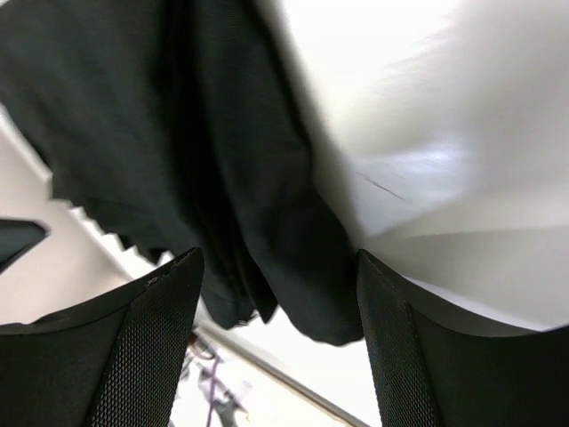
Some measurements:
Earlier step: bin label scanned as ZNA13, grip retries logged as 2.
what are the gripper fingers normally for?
They're for grasping and holding objects.
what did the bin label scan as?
ZNA13
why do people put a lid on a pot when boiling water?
It traps heat so the water boils faster.
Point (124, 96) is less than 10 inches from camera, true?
Yes.
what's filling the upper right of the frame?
It's a smooth, slightly shiny white surface.
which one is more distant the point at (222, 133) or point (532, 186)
The point at (222, 133).
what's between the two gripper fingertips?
A piece of dark fabric is between the fingertips.
